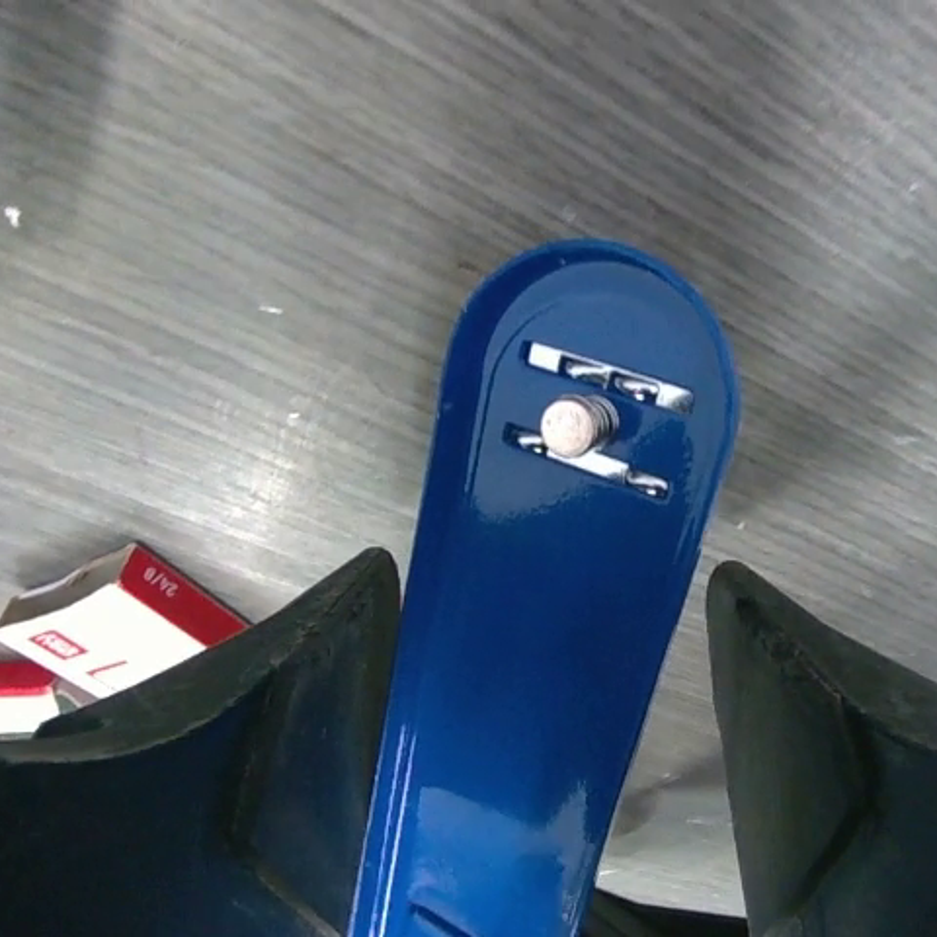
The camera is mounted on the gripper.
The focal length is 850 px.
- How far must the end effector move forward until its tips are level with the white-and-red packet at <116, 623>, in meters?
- 0.005 m.
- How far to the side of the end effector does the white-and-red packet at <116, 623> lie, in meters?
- 0.090 m to the left.
